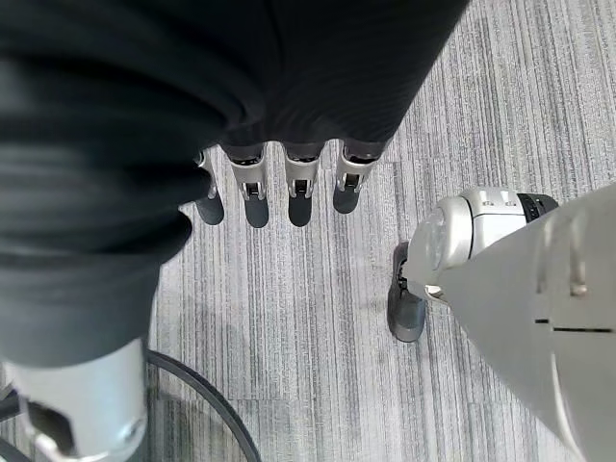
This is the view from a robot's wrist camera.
Report the depth value at the spot at pixel (x=398, y=244). I need it in cm. 60.0 centimetres
Camera distance of the spot at pixel (x=164, y=162) in cm? 6.3 centimetres
Is the spot at pixel (x=458, y=130) farther from the camera than the spot at pixel (x=149, y=309), or is it the other way around? the spot at pixel (x=458, y=130)
From this vantage point, how far off is the spot at pixel (x=499, y=174) in cm? 62.1 centimetres
Compare the spot at pixel (x=442, y=237) with the spot at pixel (x=429, y=440): which one is closer to the camera? the spot at pixel (x=442, y=237)
